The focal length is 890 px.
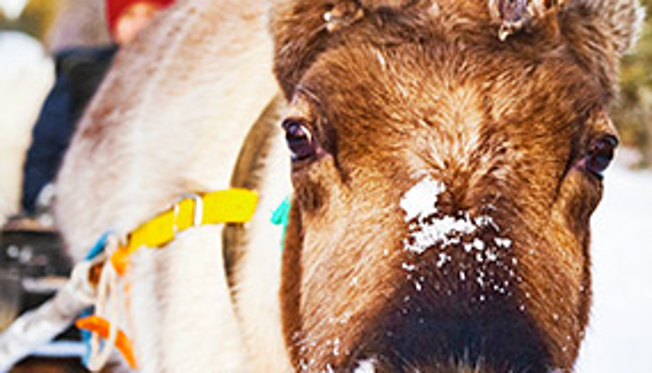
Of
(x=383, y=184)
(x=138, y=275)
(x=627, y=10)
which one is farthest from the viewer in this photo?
(x=138, y=275)

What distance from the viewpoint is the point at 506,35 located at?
1.80 metres

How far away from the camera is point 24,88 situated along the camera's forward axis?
508cm

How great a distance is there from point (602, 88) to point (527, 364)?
2.84 feet

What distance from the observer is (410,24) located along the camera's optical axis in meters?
1.85

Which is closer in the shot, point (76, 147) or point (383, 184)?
point (383, 184)

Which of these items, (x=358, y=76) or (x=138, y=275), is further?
(x=138, y=275)

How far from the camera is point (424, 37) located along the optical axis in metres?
1.82

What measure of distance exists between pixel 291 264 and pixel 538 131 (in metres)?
0.63

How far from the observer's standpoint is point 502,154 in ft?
5.53

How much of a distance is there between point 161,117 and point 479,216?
172cm

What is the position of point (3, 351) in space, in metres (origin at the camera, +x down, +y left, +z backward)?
(0.58, 1.13, -3.52)

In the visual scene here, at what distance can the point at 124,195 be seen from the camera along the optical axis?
10.3 feet

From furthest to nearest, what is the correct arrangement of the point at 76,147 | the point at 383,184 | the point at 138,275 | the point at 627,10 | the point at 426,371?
the point at 76,147 → the point at 138,275 → the point at 627,10 → the point at 383,184 → the point at 426,371

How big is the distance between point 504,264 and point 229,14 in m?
1.77

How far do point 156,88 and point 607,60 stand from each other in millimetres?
1717

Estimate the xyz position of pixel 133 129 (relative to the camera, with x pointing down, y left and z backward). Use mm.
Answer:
(-205, 651, -3240)

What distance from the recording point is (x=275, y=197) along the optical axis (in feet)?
7.61

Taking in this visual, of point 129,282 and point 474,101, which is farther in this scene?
point 129,282

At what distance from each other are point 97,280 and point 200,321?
2.18 feet

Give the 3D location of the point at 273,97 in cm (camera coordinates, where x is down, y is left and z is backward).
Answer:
(-25, 14, -257)

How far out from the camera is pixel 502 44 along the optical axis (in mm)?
1805

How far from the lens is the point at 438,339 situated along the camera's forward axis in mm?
1456
